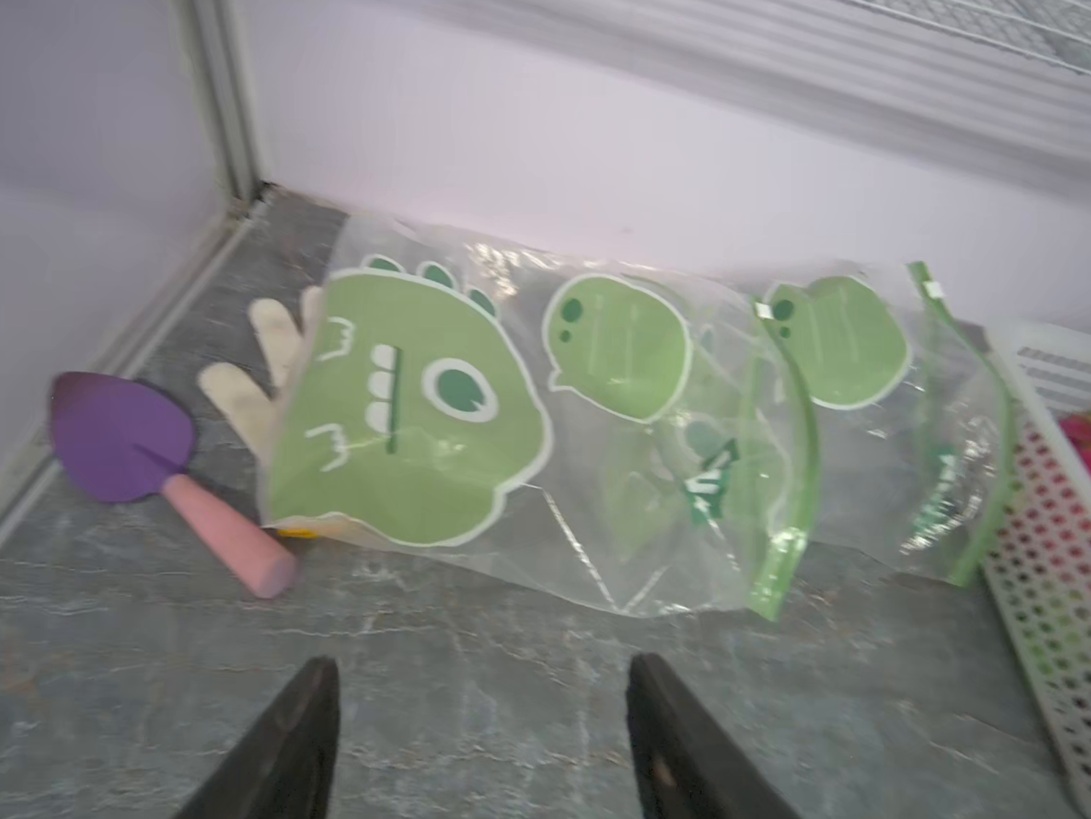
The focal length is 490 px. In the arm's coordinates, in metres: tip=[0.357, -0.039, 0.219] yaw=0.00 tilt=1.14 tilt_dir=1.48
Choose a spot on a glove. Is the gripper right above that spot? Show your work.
Glove: at (243, 402)
Where the gripper would land: (403, 764)
Error right in the image: about -0.133 m
Error up in the image: about 0.202 m
Image right, in the arm's axes = (cos(yaw), sin(yaw)) = (cos(0.00), sin(0.00)) = (1.000, 0.000)
Image up, in the arm's axes = (-sin(yaw), cos(yaw)) = (0.000, 1.000)
Move = error right * image right + error up * image up = -0.133 * (1.000, 0.000) + 0.202 * (0.000, 1.000) = (-0.133, 0.202) m
New position = tip + move = (0.357, -0.039) + (-0.133, 0.202) = (0.224, 0.163) m
Distance to move = sqrt((-0.133)^2 + 0.202^2) = 0.242 m
Lined up (within 0.02 m)? 0.242 >= 0.02, so no
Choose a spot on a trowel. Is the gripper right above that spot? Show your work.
Trowel: at (128, 440)
Where the gripper would land: (403, 764)
Error right in the image: about -0.195 m
Error up in the image: about 0.164 m
Image right, in the arm's axes = (cos(yaw), sin(yaw)) = (cos(0.00), sin(0.00)) = (1.000, 0.000)
Image up, in the arm's axes = (-sin(yaw), cos(yaw)) = (0.000, 1.000)
Move = error right * image right + error up * image up = -0.195 * (1.000, 0.000) + 0.164 * (0.000, 1.000) = (-0.195, 0.164) m
New position = tip + move = (0.357, -0.039) + (-0.195, 0.164) = (0.162, 0.125) m
Distance to move = sqrt((-0.195)^2 + 0.164^2) = 0.255 m
Lined up (within 0.02 m)? 0.255 >= 0.02, so no
